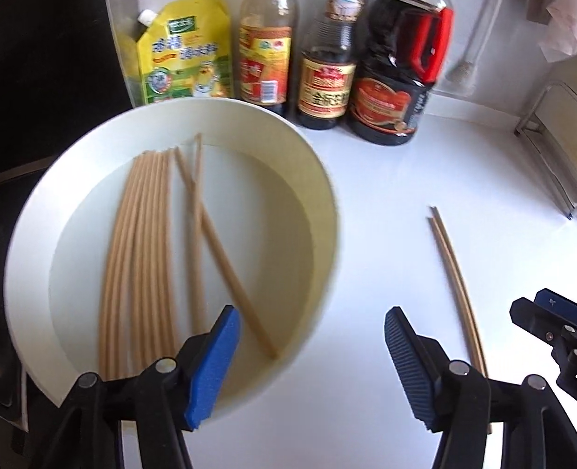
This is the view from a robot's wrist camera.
> Could you tell me how far apart the white bowl at (174, 112) and the yellow seasoning pouch at (178, 57) really are? Measure in cm. Tell me briefly.
About 11.0 centimeters.
> the camera and the surface at (440, 185) less than 13 centimeters apart? Answer yes or no.
no
> Tell me the distance from the viewpoint to the white bowl at (174, 112). Measure in cm. Tell me briefly.
It's roughly 26.3 centimeters from the lens.
> Does the surface at (176, 86) appear deeper in the image than the surface at (136, 321)? Answer yes or no.
yes
